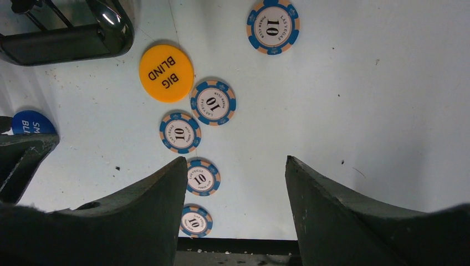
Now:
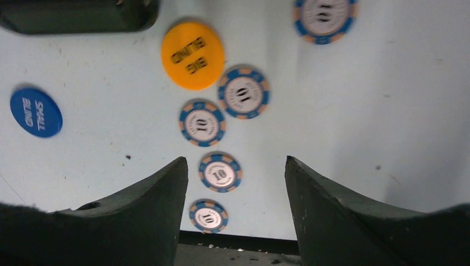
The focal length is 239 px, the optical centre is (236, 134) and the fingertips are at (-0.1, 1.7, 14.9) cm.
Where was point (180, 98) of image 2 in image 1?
[159, 111]
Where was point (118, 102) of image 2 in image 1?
[106, 118]
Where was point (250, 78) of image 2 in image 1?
[217, 89]
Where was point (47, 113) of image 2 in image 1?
[43, 132]
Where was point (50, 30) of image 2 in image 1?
[44, 60]
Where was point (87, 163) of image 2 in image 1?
[81, 177]
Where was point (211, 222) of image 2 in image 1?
[197, 226]
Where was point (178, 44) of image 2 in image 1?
[153, 64]
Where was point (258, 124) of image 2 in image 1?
[229, 129]
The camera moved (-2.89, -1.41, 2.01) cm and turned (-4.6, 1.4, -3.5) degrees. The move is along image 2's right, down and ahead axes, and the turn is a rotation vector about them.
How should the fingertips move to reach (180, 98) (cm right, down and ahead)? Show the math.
Match in image 1: (159, 111)
Lens distortion: small
Corrected for the turn = (159, 111) rotated by (4.6, -1.4, 3.5) degrees = (154, 86)
Parallax in x = 154 - 180 = -26 px
Pixels from centre = 154 - 236 = -82 px
Depth = (focal length * move right - pixels from centre * move ahead) / parallax = (239 * (-2.89) - (-82) * 2.01) / (-26) = (-690.71 - (-164.82)) / (-26) = -525.89 / (-26) = 20.2 cm
Right of the camera = (x - centre x) * depth / focal length = (180 - 236) * 20.2 / 239 = -4.7 cm
Down from the camera = (y - centre y) * depth / focal length = (98 - 134) * 20.2 / 239 = -3.0 cm
From the fingertips = (right, down, depth) - fingertips = (-4.7, -3.0, 20.2) - (-0.1, 1.7, 14.9) = (-4.6, -4.7, 5.3) cm
Between the fingers? no
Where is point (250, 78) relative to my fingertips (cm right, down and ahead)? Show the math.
Match in image 1: (217, 89)
Lens distortion: small
Corrected for the turn = (217, 89) rotated by (4.6, -1.4, 3.5) degrees = (214, 67)
Parallax in x = 214 - 250 = -36 px
Pixels from centre = 214 - 236 = -22 px
Depth = (focal length * move right - pixels from centre * move ahead) / parallax = (239 * (-2.89) - (-22) * 2.01) / (-36) = (-690.71 - (-44.22)) / (-36) = -646.49 / (-36) = 18.0 cm
Right of the camera = (x - centre x) * depth / focal length = (250 - 236) * 18.0 / 239 = 1.1 cm
Down from the camera = (y - centre y) * depth / focal length = (78 - 134) * 18.0 / 239 = -4.2 cm
From the fingertips = (right, down, depth) - fingertips = (1.1, -4.2, 18.0) - (-0.1, 1.7, 14.9) = (1.2, -5.9, 3.1) cm
Between the fingers? no
